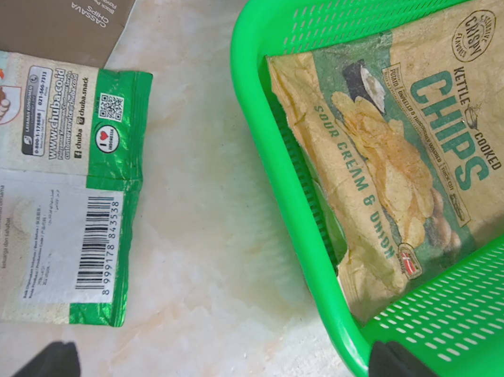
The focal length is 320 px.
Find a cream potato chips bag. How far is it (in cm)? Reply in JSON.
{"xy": [432, 158], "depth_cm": 28.2}
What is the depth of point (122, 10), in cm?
26.4
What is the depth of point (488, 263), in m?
0.264
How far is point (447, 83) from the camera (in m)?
0.310
